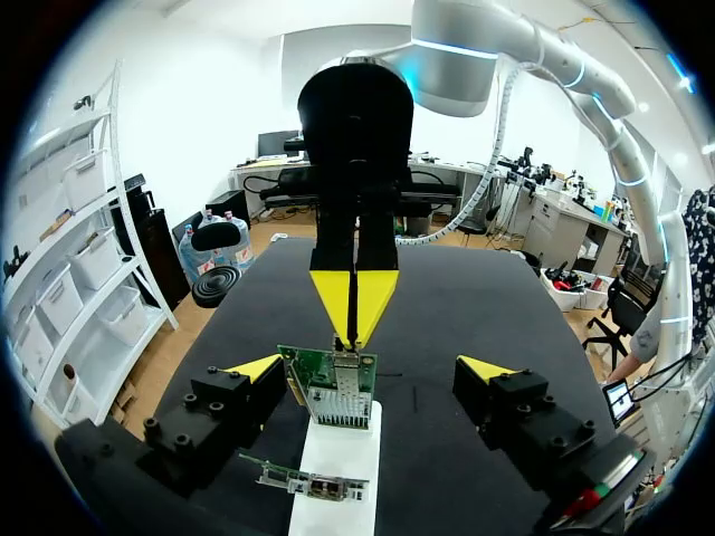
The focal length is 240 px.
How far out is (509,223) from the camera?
227.3 cm

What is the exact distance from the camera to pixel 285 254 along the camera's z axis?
529mm

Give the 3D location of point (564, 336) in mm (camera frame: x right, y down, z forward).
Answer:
(371, 120, 317)

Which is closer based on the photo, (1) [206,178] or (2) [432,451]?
(2) [432,451]

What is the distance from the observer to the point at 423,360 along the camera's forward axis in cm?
30.4

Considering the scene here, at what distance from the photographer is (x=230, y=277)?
42.43 inches

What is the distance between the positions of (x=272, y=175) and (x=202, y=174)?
1065 millimetres

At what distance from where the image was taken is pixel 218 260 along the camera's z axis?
65.47 inches

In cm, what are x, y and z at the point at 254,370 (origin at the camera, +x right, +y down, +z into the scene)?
(-4.7, 4.0, 8.2)

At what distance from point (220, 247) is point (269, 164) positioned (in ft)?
4.92

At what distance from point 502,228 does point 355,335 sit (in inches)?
113.34

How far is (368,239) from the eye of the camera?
128mm

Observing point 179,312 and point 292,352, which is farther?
point 179,312

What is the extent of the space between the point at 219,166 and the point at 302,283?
8.220ft

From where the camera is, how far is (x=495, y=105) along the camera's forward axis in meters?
2.02

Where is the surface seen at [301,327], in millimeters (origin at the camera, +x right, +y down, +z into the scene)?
(-105, 85, 348)

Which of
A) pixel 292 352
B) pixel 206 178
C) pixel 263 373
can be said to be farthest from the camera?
pixel 206 178

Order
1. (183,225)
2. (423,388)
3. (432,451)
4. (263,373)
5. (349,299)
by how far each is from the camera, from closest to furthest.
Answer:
(263,373) → (349,299) → (432,451) → (423,388) → (183,225)

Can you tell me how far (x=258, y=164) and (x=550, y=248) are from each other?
300.8cm

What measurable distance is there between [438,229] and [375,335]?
2426 millimetres

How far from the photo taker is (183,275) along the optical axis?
4.688ft

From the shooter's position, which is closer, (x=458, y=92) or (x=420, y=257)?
(x=458, y=92)

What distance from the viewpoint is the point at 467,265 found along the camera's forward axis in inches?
20.05
